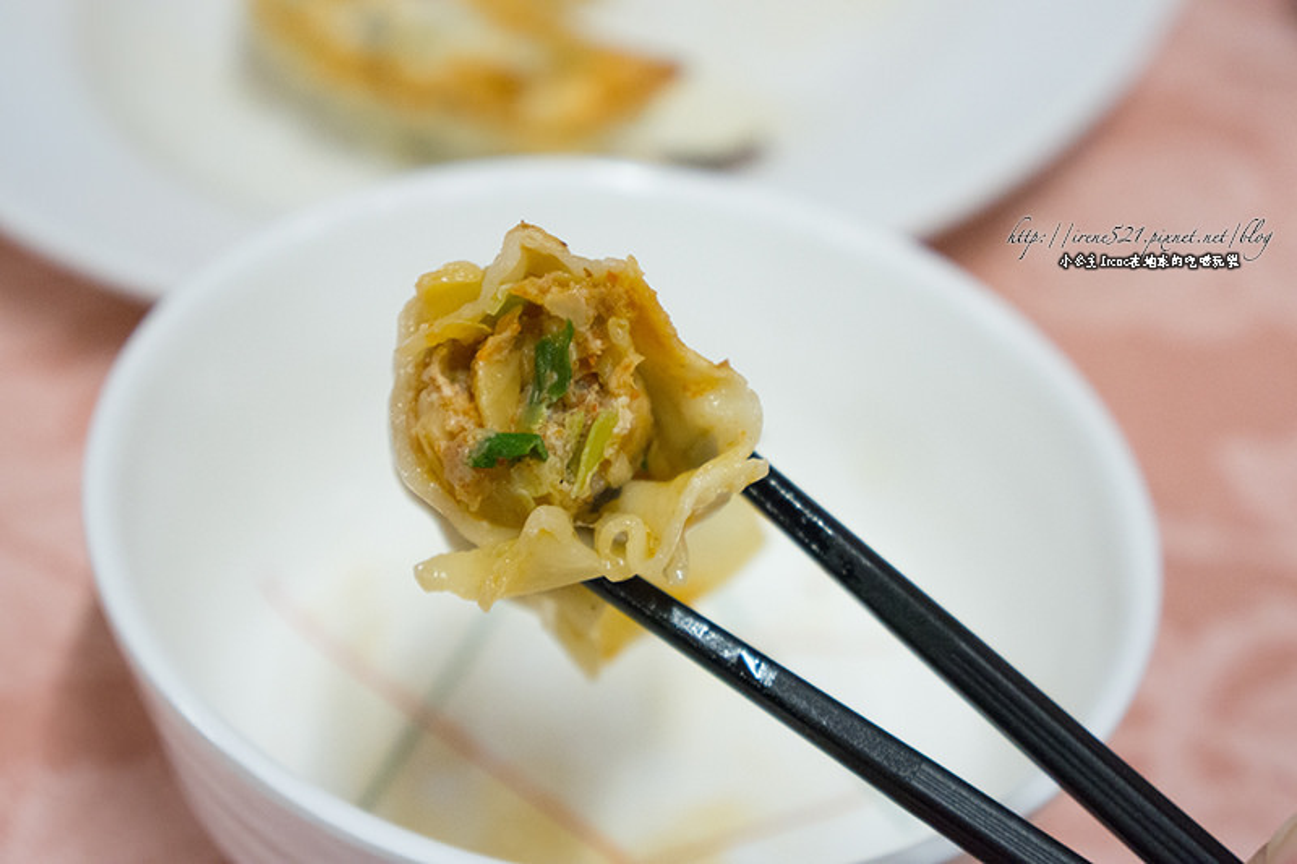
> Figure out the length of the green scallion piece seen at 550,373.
approx. 1.1 centimetres
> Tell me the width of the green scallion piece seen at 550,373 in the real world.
approx. 0.4 centimetres
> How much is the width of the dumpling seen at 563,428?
approx. 3.4 centimetres
